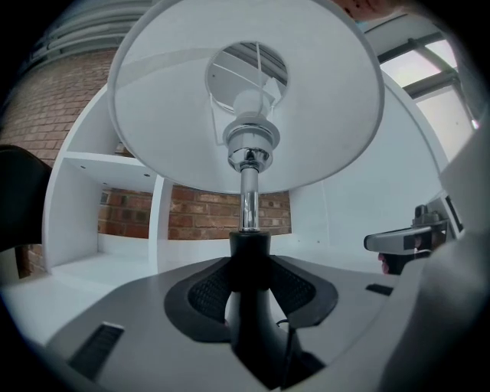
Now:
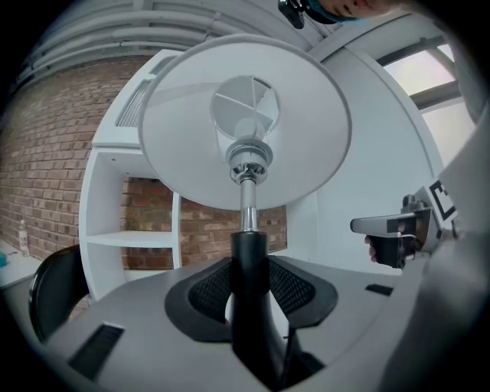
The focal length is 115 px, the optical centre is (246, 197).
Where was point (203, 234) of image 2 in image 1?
[198, 205]
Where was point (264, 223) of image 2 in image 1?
[266, 204]
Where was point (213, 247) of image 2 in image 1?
[208, 222]
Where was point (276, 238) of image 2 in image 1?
[279, 223]
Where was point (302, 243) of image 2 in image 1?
[308, 224]
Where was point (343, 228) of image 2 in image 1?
[349, 211]
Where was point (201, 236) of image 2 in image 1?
[196, 206]
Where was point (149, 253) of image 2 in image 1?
[132, 219]
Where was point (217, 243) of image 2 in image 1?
[214, 217]
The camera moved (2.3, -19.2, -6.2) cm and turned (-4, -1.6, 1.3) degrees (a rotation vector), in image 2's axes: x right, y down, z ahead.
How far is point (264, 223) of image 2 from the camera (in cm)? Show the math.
Match in image 1: (266, 204)
Lens distortion: small
Corrected for the turn = (266, 204) rotated by (4, 1.6, -1.3) degrees = (269, 195)
Disparity in y = 195 - 223 = -28 px
Pixels from centre = 195 - 197 = -2 px
Depth = (focal length · move down - pixels from centre · move ahead) / disparity = (115 · (-19.2) - (-2) · (-6.2)) / (-28) = (-2208 - 12.4) / (-28) = -2220.4 / (-28) = 79.3 cm
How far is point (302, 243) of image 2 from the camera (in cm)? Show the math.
Match in image 1: (308, 224)
Lens distortion: too large to triangulate
Depth by eye ≈ 68.5 cm
